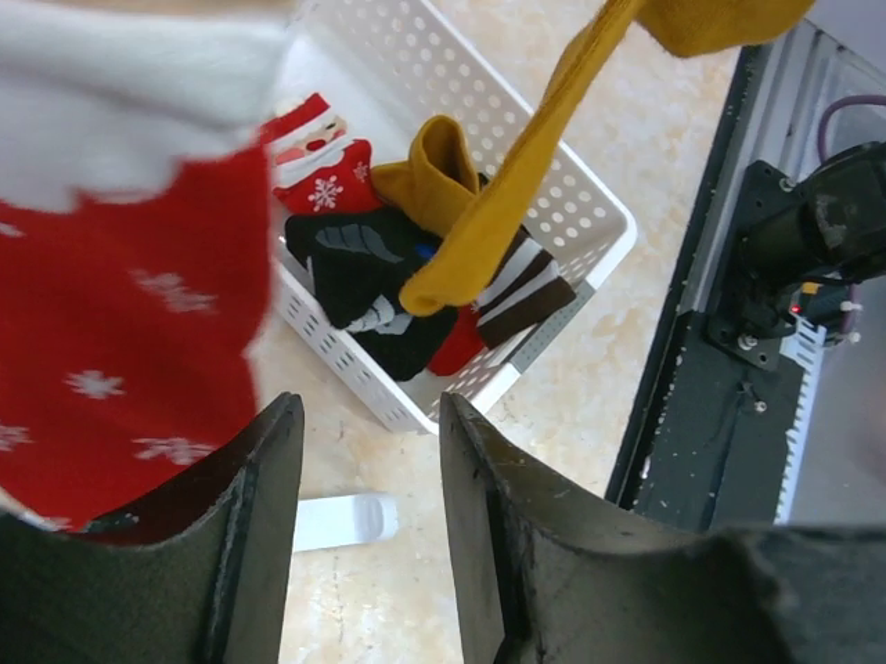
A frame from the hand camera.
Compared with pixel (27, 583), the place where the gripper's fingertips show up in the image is higher.
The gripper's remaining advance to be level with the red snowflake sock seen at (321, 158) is 11.0 inches.
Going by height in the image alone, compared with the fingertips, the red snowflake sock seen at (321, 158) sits higher.
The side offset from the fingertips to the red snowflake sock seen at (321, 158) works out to 1.3 inches to the left.
